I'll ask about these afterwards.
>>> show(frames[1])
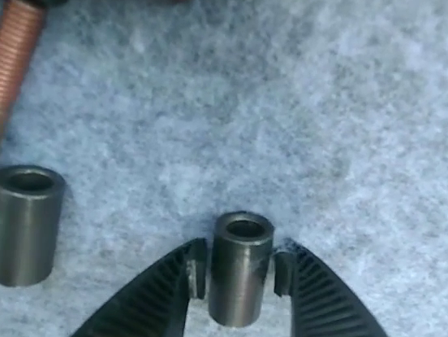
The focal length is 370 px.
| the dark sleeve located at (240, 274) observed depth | 0.103 metres |
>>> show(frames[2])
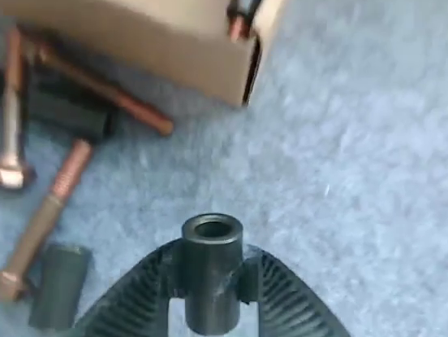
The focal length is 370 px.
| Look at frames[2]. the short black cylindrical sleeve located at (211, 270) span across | 0.015 metres |
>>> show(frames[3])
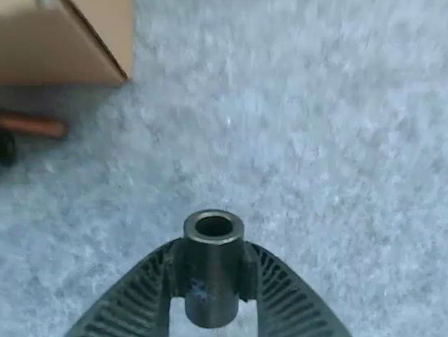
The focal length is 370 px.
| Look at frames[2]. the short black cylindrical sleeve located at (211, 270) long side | 0.038 metres |
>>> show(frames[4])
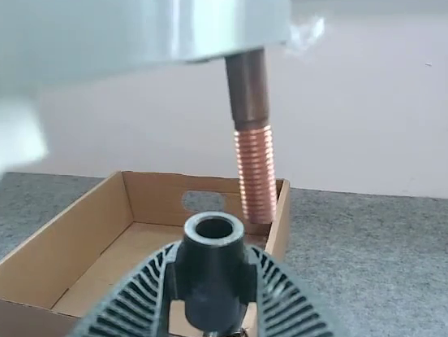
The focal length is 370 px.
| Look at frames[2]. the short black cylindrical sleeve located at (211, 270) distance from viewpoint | 0.103 metres |
